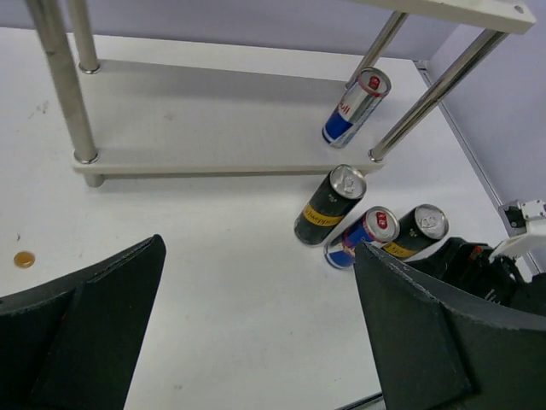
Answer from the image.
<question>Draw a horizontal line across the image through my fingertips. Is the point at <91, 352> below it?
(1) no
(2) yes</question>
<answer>(2)</answer>
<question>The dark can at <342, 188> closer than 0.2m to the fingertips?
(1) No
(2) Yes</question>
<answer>(1)</answer>
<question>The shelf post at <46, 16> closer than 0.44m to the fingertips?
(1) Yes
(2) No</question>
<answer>(1)</answer>
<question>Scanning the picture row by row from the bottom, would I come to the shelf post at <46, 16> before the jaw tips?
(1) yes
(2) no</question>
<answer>(2)</answer>
